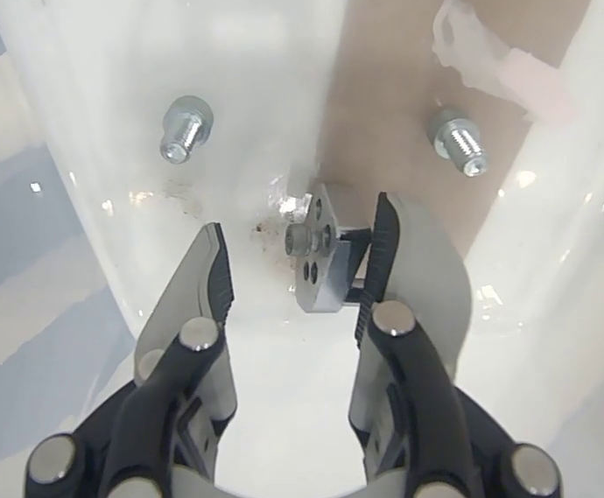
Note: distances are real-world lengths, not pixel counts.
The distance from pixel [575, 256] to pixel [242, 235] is 0.125 m.
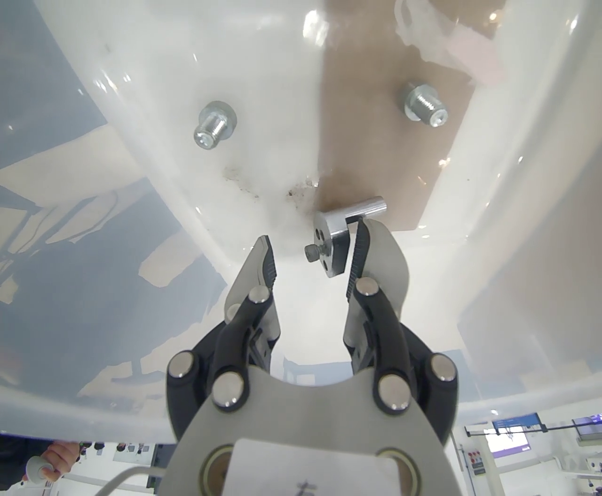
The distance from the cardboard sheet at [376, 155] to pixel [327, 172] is 0.023 m.
